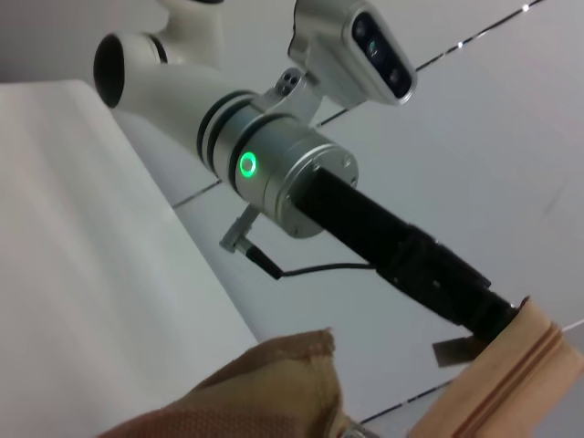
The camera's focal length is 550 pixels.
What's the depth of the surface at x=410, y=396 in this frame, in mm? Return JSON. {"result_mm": 792}
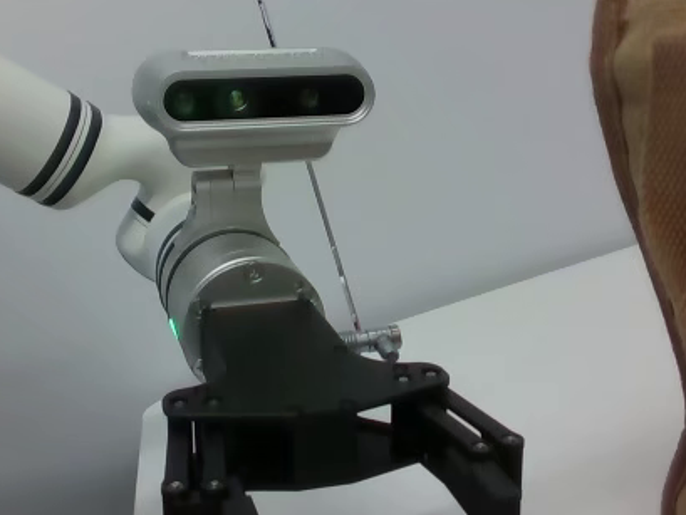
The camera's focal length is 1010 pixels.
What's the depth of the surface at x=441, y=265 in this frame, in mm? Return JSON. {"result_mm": 869}
